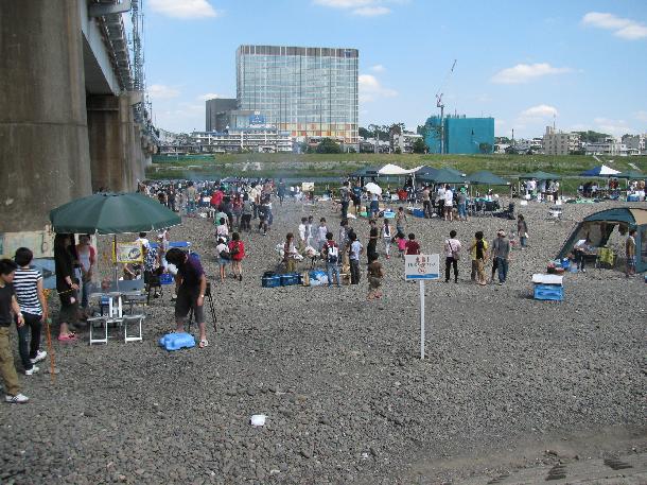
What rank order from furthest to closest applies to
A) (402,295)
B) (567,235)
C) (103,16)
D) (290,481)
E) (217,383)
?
(567,235), (103,16), (402,295), (217,383), (290,481)

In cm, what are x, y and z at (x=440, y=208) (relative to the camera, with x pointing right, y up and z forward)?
(557, 161, 3148)

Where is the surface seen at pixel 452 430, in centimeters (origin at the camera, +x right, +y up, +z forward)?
(150, -218, 770)

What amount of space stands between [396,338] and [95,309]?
5.45 meters

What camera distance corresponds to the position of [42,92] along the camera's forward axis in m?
14.3

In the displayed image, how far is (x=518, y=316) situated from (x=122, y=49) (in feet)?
86.0

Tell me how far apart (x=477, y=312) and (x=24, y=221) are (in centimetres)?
970

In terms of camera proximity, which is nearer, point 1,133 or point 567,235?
point 1,133

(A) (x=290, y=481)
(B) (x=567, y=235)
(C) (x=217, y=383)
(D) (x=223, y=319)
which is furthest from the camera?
(B) (x=567, y=235)

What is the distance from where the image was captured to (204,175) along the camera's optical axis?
2712 inches

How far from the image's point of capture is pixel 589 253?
2050 cm

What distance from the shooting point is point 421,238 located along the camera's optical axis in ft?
86.0

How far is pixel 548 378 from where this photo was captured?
9328mm

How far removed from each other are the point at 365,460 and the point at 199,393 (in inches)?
93.4

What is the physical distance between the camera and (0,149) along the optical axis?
548 inches

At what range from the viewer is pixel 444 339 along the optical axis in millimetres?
10953

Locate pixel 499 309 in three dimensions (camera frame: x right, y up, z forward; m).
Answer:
(3.51, -1.34, 13.26)

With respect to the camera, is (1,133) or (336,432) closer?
(336,432)

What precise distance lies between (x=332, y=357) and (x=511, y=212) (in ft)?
81.1

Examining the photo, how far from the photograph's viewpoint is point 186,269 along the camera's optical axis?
993cm

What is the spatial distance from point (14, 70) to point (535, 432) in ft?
40.8

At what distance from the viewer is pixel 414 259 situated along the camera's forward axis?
10086 millimetres

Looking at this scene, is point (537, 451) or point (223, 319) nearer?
point (537, 451)
